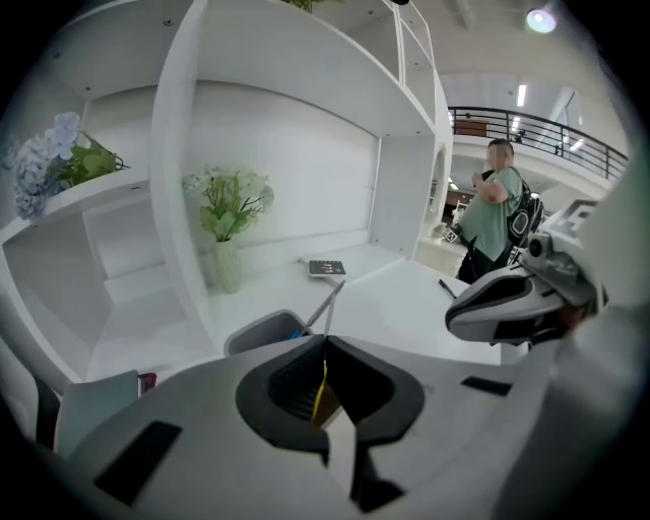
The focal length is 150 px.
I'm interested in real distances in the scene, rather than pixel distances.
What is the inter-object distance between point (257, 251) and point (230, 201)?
0.185 m

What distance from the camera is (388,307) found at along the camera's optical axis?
0.335m

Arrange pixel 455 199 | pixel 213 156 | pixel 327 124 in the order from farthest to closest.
pixel 455 199, pixel 327 124, pixel 213 156

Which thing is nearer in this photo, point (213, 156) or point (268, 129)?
point (213, 156)

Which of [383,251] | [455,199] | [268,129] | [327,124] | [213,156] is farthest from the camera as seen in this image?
[455,199]

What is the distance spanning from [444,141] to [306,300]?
6.428ft

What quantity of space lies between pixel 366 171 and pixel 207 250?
0.648m

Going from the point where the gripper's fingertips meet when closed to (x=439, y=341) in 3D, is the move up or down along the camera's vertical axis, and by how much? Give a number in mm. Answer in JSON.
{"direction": "down", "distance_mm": 106}

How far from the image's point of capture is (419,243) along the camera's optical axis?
1028mm

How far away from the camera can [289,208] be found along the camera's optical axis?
1.469 ft

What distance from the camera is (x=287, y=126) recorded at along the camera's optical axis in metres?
0.340

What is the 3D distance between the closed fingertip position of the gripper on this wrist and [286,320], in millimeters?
93

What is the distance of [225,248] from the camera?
11.41 inches

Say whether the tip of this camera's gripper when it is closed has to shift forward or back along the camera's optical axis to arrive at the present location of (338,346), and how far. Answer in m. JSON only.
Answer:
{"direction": "back", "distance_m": 0.020}

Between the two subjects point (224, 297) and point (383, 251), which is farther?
point (383, 251)

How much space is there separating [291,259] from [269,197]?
0.824 ft

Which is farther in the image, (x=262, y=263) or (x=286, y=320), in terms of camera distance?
(x=262, y=263)

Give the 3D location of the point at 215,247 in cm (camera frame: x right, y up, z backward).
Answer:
(-22.5, 2.8, -28.0)

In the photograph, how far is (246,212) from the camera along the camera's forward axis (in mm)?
301

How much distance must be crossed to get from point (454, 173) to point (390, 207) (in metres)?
4.942

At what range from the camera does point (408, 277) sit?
0.470 m

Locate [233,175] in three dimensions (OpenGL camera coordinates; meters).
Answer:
(-0.140, 0.131, -0.197)

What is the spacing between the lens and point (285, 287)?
37.5 centimetres

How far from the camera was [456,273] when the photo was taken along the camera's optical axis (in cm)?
91.1

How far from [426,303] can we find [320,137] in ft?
1.902

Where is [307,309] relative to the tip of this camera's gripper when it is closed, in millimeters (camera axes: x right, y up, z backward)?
(-44, -50, -204)

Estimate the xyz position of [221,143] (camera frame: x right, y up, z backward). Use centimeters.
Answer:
(-23.7, 27.1, -26.4)
